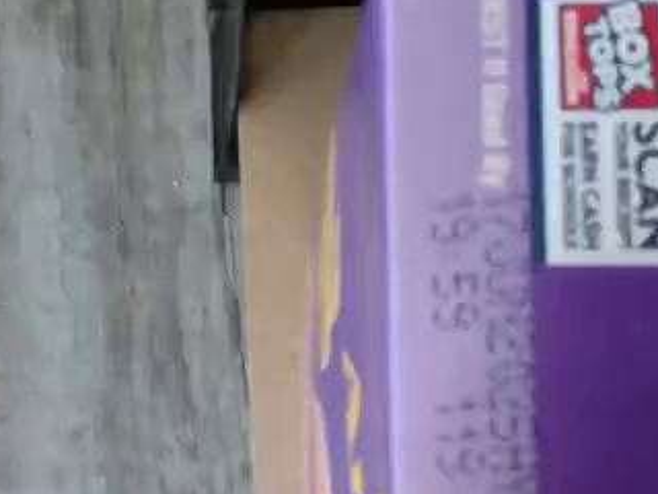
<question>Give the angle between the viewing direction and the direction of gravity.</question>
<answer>~9 degrees</answer>
